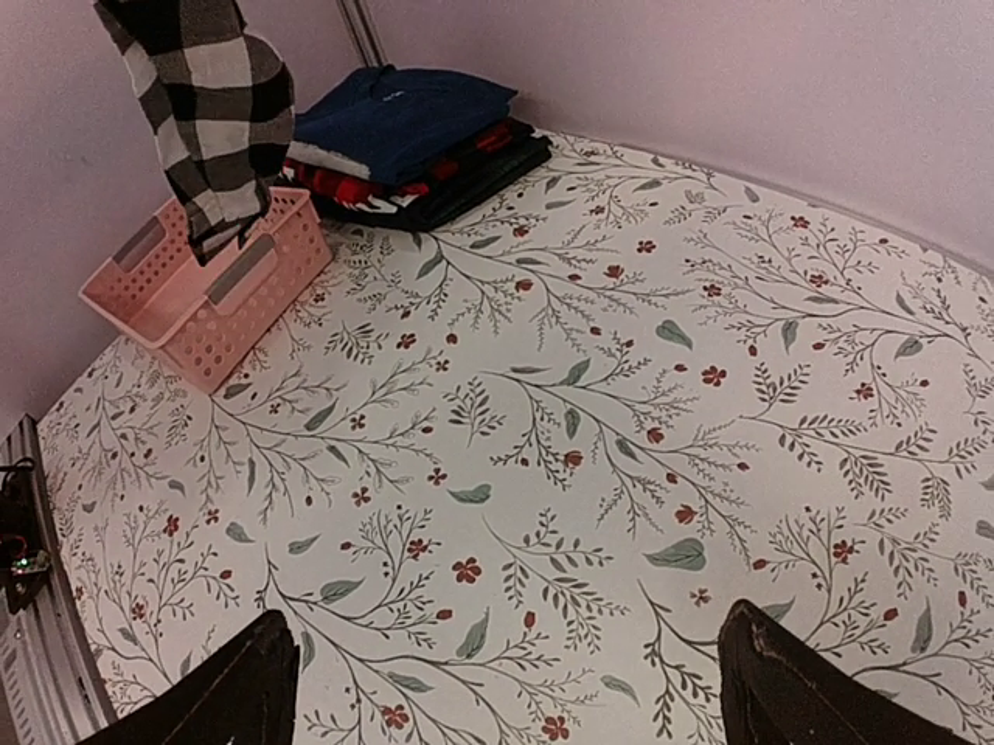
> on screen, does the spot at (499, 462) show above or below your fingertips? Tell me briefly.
The spot at (499, 462) appears above the fingertips in the photo.
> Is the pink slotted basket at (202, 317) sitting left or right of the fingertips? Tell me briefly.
Going by the photo, left.
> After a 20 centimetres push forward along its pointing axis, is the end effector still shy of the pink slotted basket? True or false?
True
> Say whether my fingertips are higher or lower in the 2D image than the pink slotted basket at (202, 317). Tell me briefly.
In the 2D image, the fingertips appear lower than the pink slotted basket at (202, 317).
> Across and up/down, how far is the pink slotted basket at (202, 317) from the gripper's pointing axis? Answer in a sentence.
Move the gripper 25.2 centimetres left and 4.3 centimetres down.
